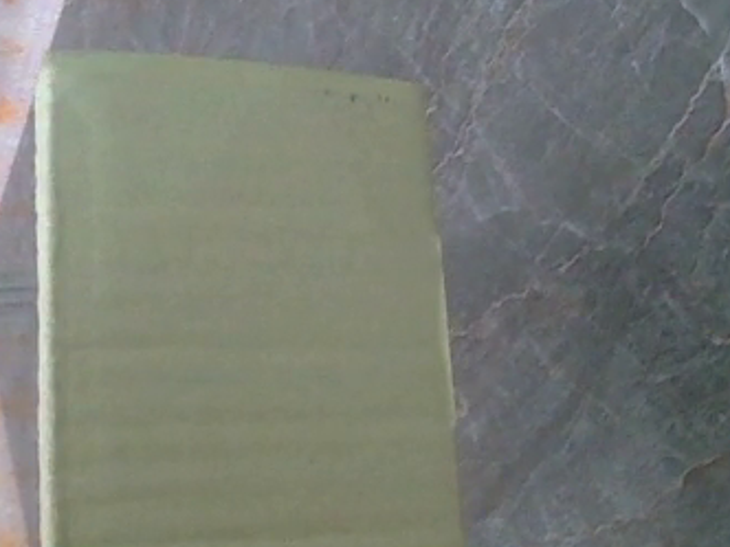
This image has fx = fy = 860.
<question>is the spot at pixel 680,148 nearer to camera compared to the box at 242,374
(yes/no)</question>
<answer>No</answer>
<question>is the spot at pixel 537,385 nearer to camera compared to the spot at pixel 49,170
(yes/no)</question>
<answer>No</answer>
<question>is the spot at pixel 185,400 nearer to camera compared to the spot at pixel 612,444
(yes/no)</question>
<answer>Yes</answer>
<question>Guess how far the spot at pixel 302,264 is from the lens. (Unit: mm) Digits only.</question>
<answer>84</answer>
<question>Judging from the image, how far is the box at 242,374 from the spot at pixel 49,170? (Unit: mm) Digits only.</question>
<answer>26</answer>
<question>Roughly how far is the spot at pixel 302,264 from the spot at pixel 348,258 in the actual scene? (Unit: mm) Digits only.</question>
<answer>5</answer>
